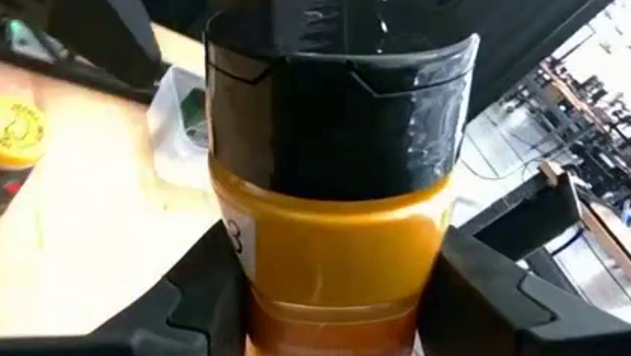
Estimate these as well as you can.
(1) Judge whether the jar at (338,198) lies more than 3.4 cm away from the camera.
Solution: Yes.
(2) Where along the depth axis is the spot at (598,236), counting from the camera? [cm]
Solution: About 228.7 cm.
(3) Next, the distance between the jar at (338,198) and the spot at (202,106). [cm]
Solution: About 46.1 cm.
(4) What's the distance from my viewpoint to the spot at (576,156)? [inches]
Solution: About 114.8 in.
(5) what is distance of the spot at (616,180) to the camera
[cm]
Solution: About 277.9 cm.
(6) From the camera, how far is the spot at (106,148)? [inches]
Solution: About 18.8 in.
